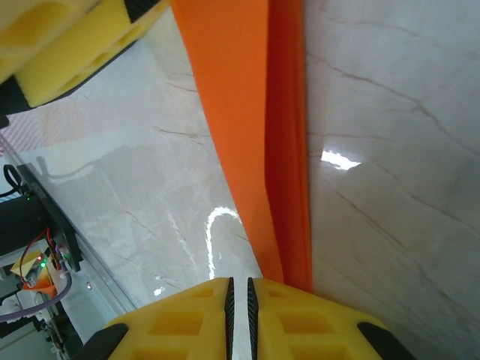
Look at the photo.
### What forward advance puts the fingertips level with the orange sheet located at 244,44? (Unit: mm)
about 7mm

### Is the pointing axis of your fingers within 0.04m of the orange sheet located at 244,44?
no

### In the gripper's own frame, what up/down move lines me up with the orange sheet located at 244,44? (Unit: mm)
up: 71mm

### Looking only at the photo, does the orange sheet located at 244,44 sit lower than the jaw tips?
no

